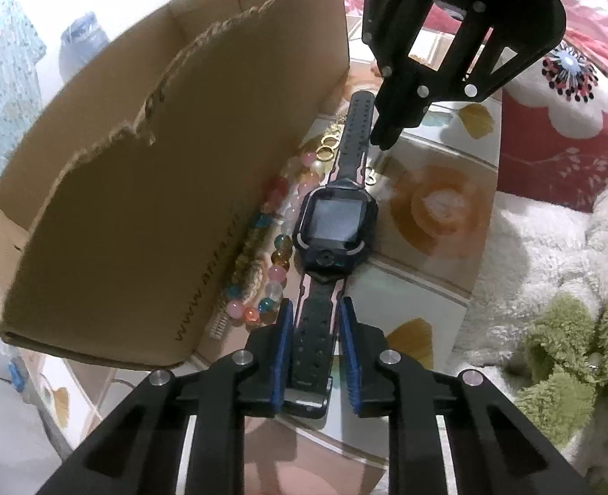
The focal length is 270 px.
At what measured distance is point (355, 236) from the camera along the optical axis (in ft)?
0.496

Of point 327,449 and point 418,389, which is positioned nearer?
point 418,389

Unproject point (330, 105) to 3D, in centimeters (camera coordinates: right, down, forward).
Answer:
(2.3, -13.0, 22.6)

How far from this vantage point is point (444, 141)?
0.659ft

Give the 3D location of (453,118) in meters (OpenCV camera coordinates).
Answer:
(0.140, -0.122, 0.210)

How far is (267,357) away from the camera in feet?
0.273

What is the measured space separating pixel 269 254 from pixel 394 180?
10.7 centimetres

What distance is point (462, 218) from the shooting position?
173mm

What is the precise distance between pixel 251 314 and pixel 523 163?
566 mm

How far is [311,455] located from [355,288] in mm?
112

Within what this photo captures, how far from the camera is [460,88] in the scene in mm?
83

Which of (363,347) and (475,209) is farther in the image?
(475,209)

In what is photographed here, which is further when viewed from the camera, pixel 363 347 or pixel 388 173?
pixel 388 173

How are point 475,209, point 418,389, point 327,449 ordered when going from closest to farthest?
point 418,389, point 327,449, point 475,209

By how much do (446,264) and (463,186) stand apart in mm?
67

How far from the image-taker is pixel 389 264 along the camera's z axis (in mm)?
172

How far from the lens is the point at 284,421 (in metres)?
0.145

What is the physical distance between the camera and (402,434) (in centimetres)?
4.9

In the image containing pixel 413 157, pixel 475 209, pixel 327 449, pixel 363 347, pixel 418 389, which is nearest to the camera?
pixel 418 389

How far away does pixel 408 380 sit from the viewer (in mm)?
67

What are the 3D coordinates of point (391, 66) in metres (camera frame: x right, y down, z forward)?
(0.037, -0.078, 0.096)

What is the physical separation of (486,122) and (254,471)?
352 millimetres

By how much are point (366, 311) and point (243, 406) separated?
11.3 cm
